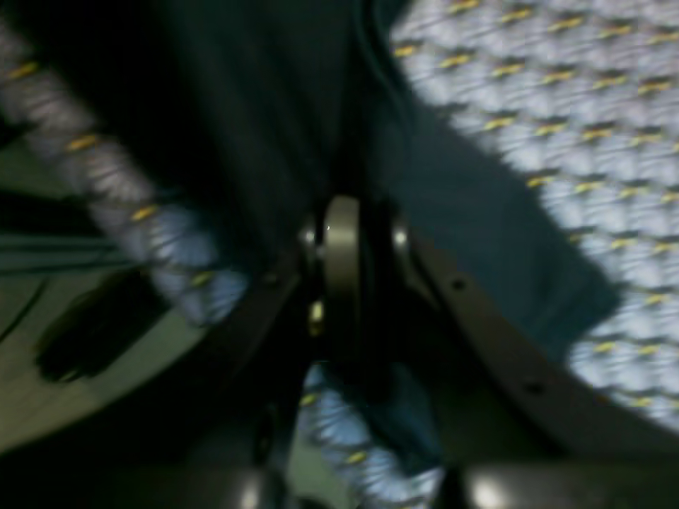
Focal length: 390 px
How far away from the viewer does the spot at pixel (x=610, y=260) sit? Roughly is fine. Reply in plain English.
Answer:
About 8 inches from the camera.
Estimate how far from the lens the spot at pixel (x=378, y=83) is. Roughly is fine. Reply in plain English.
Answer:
Its depth is about 7 inches.
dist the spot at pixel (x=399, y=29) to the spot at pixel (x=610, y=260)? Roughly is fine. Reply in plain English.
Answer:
6 inches or so.
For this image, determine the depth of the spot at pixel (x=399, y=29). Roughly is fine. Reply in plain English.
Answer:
Approximately 7 inches.
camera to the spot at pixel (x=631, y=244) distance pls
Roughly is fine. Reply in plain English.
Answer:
Close to 8 inches.
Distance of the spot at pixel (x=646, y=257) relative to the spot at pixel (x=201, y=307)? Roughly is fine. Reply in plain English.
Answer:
Approximately 9 inches.
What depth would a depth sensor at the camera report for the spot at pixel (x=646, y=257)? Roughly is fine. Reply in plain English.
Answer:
That's 8 inches.
